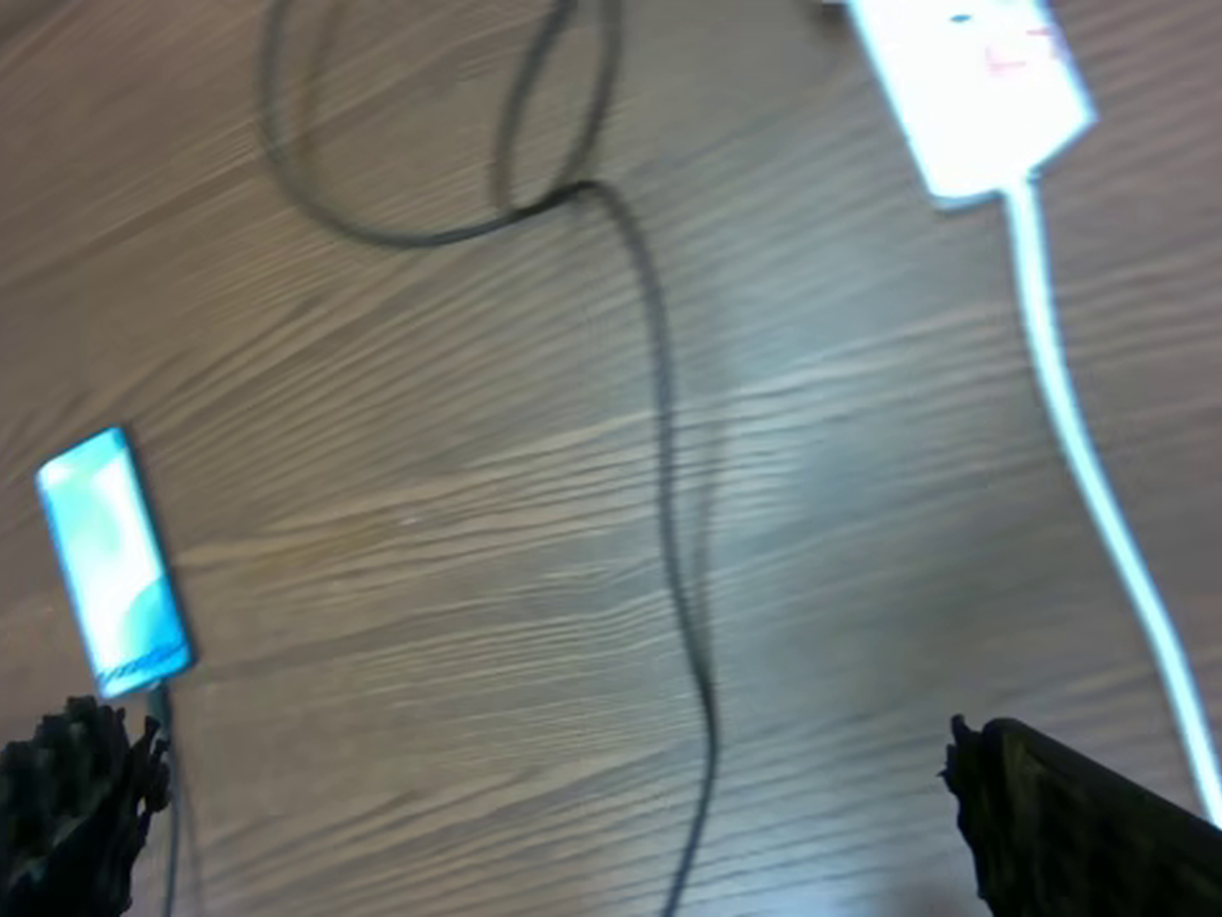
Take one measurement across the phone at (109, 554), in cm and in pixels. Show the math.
Actual span ≈ 15.6 cm
Endpoints: (76, 444), (149, 682)
Span in the image = √((149 − 76)² + (682 − 444)²) = 249 px
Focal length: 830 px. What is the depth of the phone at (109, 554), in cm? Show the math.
Distance from the camera = focal length × actual span / span in the image = 830 × 15.6 / 249 = 52.0 cm
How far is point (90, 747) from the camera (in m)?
0.081
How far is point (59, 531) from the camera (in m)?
0.526
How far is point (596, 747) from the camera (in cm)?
41.9
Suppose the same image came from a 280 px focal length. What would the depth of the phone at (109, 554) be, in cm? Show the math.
Distance from the camera = focal length × actual span / span in the image = 280 × 15.6 / 249 = 17.5 cm
